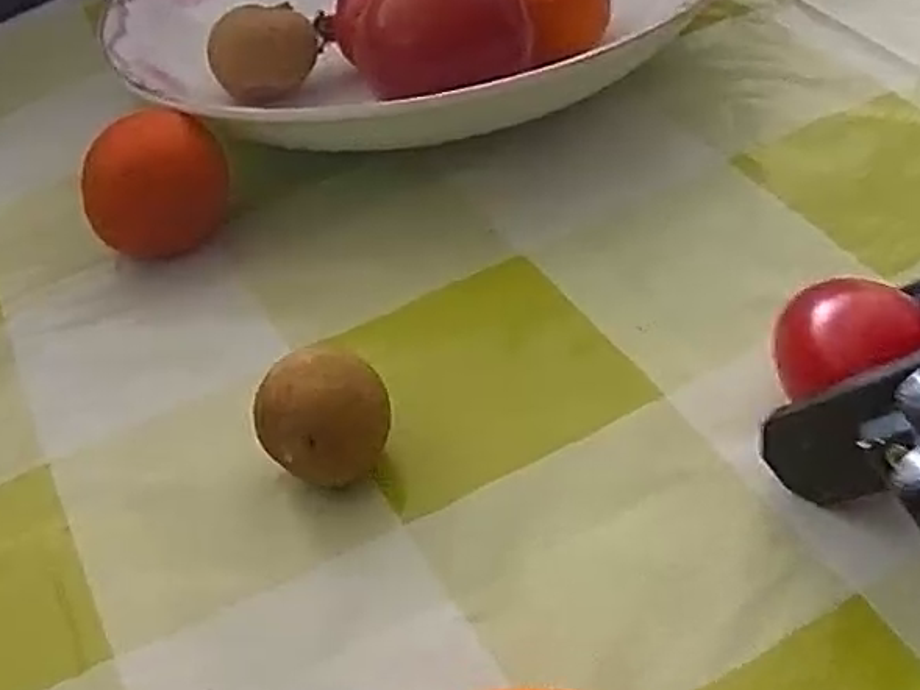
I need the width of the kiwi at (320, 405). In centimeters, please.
Roughly 2.5cm.
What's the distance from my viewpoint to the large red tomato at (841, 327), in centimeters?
Roughly 19.3cm.
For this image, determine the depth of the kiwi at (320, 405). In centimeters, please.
Roughly 20.3cm.
